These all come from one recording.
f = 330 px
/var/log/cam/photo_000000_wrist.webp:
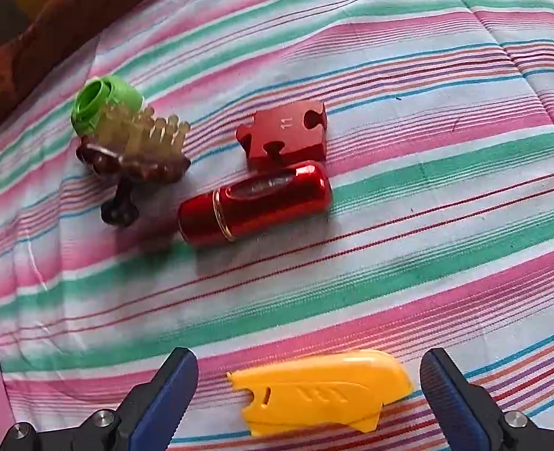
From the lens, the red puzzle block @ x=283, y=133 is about 16 cm away.
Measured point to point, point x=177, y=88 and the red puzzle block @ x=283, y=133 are 11 cm apart.
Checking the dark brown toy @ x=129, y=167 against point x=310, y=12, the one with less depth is the dark brown toy @ x=129, y=167.
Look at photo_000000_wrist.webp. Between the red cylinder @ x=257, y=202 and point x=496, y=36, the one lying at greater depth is point x=496, y=36.
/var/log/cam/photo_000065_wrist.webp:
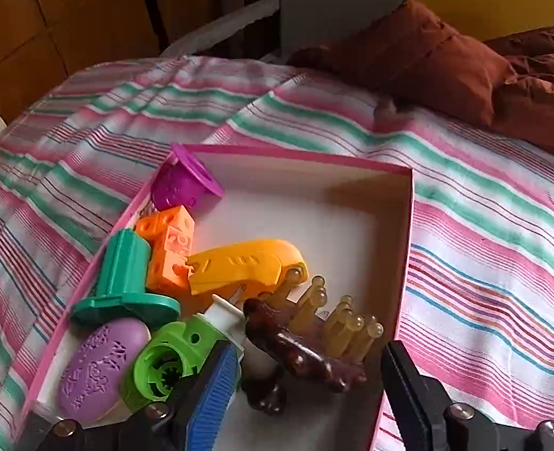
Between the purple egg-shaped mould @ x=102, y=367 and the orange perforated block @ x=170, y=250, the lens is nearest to the purple egg-shaped mould.
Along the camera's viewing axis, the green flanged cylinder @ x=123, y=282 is 17 cm out.
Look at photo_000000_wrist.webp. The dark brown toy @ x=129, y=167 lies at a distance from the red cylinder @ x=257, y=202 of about 6 cm.
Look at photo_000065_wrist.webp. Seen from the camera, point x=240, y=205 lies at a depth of 24 cm.
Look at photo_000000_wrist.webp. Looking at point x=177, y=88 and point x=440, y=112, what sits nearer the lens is point x=440, y=112.
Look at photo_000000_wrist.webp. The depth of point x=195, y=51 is 22 cm.
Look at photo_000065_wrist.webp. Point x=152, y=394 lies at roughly 12 cm from the camera.
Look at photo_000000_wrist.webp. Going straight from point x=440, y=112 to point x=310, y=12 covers 13 cm.
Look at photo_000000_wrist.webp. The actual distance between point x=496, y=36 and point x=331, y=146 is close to 16 cm.
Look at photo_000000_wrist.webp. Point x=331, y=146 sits 17 cm from the camera.
